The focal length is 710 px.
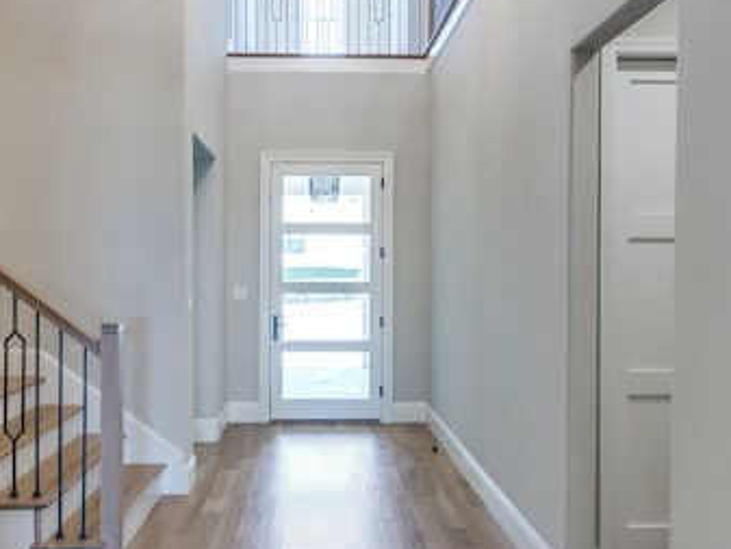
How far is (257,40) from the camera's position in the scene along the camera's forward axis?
678cm

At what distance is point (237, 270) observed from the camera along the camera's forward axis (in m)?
6.10

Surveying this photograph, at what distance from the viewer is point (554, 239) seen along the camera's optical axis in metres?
3.04

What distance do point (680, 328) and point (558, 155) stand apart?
43.5 inches

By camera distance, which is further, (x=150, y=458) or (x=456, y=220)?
(x=456, y=220)

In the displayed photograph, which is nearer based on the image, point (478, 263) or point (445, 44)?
point (478, 263)

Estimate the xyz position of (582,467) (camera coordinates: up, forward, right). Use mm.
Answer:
(-763, 2911, 857)

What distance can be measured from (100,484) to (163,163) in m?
1.85

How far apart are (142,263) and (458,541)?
234 cm

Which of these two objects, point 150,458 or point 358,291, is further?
point 358,291

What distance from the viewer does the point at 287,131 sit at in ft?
20.1

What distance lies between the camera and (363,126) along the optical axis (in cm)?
618

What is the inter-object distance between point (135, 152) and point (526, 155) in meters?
2.28

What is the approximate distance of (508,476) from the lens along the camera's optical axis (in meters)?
3.78

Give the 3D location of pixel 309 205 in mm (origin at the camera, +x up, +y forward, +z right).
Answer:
(618, 6190, -505)

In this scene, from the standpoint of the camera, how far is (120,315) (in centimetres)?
418

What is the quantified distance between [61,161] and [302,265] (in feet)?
8.17

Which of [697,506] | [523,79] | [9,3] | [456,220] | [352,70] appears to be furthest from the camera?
[352,70]

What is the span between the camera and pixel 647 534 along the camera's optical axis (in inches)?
130

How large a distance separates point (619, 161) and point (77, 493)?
303 cm

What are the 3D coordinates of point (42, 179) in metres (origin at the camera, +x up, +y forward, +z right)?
(0.57, 4.11, -1.94)

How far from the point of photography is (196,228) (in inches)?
216

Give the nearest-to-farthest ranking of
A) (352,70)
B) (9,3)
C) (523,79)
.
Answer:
(523,79), (9,3), (352,70)
